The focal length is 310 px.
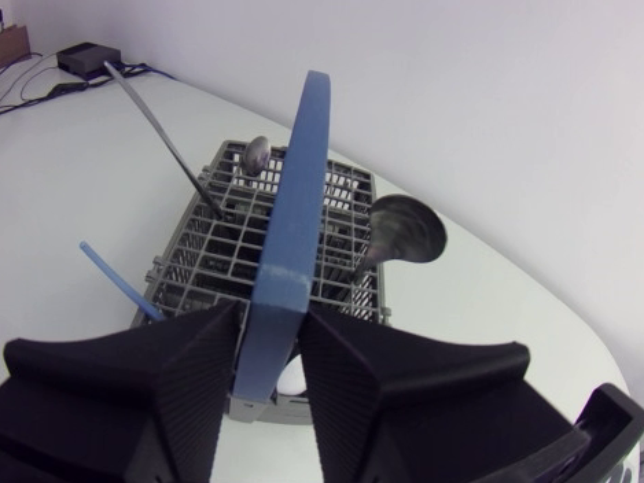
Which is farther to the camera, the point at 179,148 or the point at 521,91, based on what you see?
the point at 179,148

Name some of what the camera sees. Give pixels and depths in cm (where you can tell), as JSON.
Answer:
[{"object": "smaller spoon", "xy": [254, 155], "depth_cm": 24.3}, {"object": "large spoon", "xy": [403, 236]}, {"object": "thin blue stick", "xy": [113, 277]}, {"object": "knife", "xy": [161, 132]}]

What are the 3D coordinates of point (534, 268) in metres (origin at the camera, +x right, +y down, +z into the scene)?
(0.390, 0.053, 0.470)

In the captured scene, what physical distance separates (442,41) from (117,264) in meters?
0.504

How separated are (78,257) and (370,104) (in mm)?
467

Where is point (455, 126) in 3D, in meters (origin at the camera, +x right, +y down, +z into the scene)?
(0.206, -0.166, 0.418)

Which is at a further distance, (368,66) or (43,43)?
(43,43)

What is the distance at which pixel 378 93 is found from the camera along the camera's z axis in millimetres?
445

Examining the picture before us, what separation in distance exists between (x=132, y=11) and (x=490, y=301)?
3.259ft

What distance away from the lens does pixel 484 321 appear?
370mm

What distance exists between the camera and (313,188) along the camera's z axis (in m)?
0.111

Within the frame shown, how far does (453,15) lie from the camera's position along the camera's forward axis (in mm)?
314

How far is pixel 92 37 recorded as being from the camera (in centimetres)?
65.4

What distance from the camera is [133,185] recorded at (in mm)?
366

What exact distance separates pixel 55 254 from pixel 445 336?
47.1 cm

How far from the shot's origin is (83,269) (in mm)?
268

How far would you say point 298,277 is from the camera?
0.281 feet

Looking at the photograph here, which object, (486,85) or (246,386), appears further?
(486,85)
